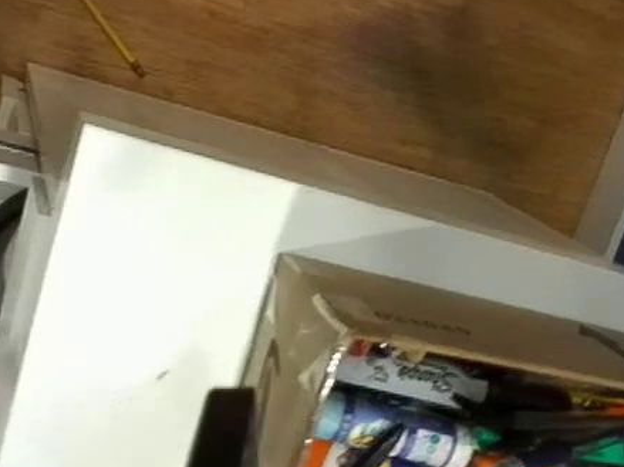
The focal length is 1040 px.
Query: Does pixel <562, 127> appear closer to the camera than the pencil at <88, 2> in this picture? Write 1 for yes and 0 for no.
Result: 0
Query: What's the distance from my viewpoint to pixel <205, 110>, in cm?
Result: 121.8cm.
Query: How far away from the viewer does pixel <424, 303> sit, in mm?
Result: 479mm.
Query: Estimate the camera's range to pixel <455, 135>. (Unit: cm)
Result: 131.3cm.
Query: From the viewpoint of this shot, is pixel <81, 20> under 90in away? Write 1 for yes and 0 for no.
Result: 1
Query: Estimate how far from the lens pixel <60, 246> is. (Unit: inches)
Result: 18.4in.
